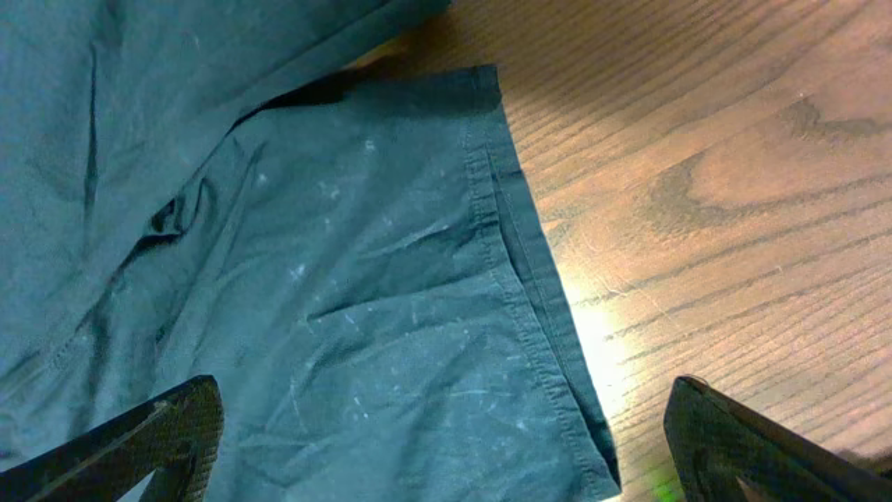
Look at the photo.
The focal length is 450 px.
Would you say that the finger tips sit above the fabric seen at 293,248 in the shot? no
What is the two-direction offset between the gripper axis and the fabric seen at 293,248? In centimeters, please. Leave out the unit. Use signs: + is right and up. (-8.0, -2.9)
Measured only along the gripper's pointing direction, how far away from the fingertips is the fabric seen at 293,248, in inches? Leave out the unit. 5.8
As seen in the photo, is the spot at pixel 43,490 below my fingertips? yes
